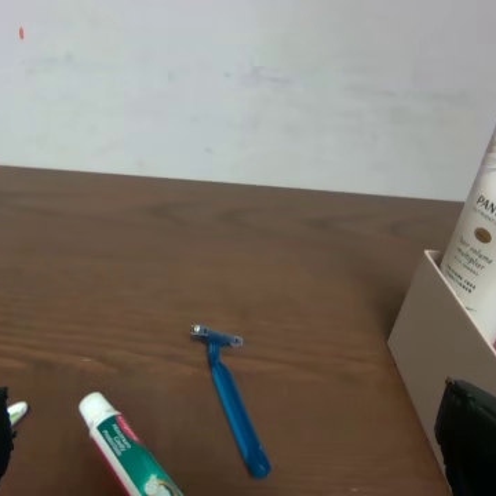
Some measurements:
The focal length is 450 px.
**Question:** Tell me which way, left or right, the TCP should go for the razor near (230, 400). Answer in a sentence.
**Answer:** Relative to my fingers, the razor near (230, 400) is on my right.

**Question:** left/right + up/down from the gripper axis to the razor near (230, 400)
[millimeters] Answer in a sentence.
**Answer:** The in-plane displacement from the gripper axis to the razor near (230, 400) amounts to 11 mm to the right and 153 mm down.

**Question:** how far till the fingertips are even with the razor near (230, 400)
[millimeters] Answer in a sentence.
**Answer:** Along where the gripper points, the separation between its tips and the razor near (230, 400) is 156 mm.

